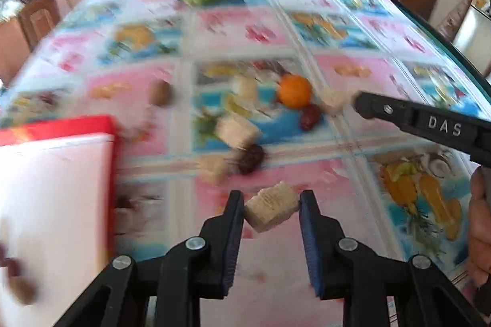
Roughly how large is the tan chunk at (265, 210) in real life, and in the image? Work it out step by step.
True size ~ 2.6 cm
Edges: (250, 224), (292, 189)
Apparent size = sqrt((292 - 250)**2 + (224 - 189)**2) = 55 px
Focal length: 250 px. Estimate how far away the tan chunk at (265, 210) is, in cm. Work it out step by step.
Distance = focal length * true size / apparent size = 250 * 2.6 / 55 = 11.8 cm
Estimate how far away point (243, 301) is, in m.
0.127
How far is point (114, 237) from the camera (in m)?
0.139
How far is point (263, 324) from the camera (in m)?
0.118
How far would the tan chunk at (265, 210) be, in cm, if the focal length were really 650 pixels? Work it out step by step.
Distance = focal length * true size / apparent size = 650 * 2.6 / 55 = 30.7 cm
